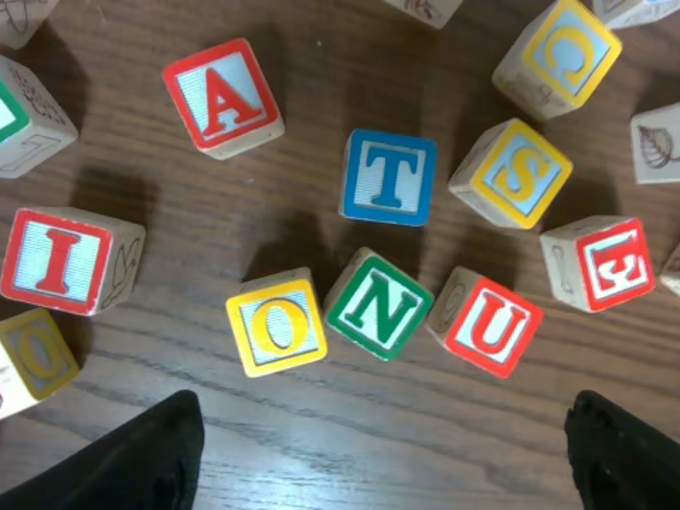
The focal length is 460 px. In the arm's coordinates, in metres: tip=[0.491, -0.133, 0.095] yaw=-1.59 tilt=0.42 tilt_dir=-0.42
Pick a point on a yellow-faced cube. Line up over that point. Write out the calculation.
Yellow-faced cube: at (272, 310)
Where the gripper would land: (345, 336)
Gap right in the picture: about -0.025 m
Gap up in the picture: about 0.010 m
Picture right, in the arm's axes = (cos(yaw), sin(yaw)) = (cos(-1.59), sin(-1.59)) = (-0.019, -1.000)
Picture up, in the arm's axes = (-sin(yaw), cos(yaw)) = (1.000, -0.019)
Move = gap right * picture right + gap up * picture up = -0.025 * (-0.019, -1.000) + 0.010 * (1.000, -0.019) = (0.010, 0.025) m
Goal = tip + move = (0.491, -0.133) + (0.010, 0.025) = (0.501, -0.108) m
Distance to move = sqrt(0.010^2 + 0.025^2) = 0.027 m
Already lined up (within 0.02 m)? 0.027 >= 0.02, so no
